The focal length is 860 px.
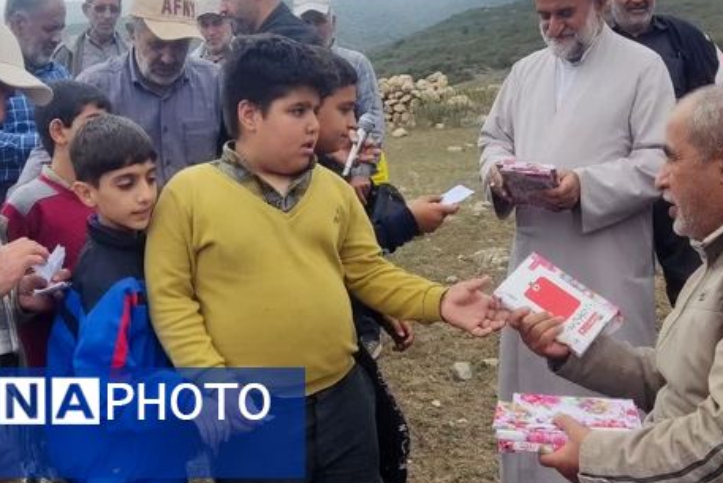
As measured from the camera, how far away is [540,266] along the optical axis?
104 inches

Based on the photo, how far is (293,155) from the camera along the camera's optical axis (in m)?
2.51

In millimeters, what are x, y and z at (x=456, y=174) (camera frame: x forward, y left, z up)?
(11930, -1304, 914)

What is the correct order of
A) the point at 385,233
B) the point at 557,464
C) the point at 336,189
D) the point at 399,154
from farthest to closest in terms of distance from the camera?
1. the point at 399,154
2. the point at 385,233
3. the point at 336,189
4. the point at 557,464

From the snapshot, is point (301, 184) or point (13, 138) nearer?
point (301, 184)

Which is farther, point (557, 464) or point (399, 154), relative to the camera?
point (399, 154)

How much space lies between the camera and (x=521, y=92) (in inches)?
140

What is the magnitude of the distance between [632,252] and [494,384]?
7.23ft

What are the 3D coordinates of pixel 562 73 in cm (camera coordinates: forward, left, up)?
(341, -78, 66)

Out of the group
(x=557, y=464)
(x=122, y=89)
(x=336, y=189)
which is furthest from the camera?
(x=122, y=89)

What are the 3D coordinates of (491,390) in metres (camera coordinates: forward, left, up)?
(5.26, -0.79, -0.90)

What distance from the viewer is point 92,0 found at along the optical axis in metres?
6.06

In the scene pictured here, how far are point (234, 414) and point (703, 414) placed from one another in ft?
3.89

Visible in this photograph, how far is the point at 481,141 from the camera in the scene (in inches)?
149

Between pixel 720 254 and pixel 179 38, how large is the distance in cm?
257

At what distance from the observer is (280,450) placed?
2504 millimetres

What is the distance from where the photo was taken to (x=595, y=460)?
2.12m

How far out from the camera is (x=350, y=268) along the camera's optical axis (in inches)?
110

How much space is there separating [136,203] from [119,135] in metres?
0.22

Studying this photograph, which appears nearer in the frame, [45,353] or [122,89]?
[45,353]

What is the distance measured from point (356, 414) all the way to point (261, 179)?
763mm

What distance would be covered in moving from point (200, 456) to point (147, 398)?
1.09ft

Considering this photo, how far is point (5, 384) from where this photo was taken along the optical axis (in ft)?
8.32
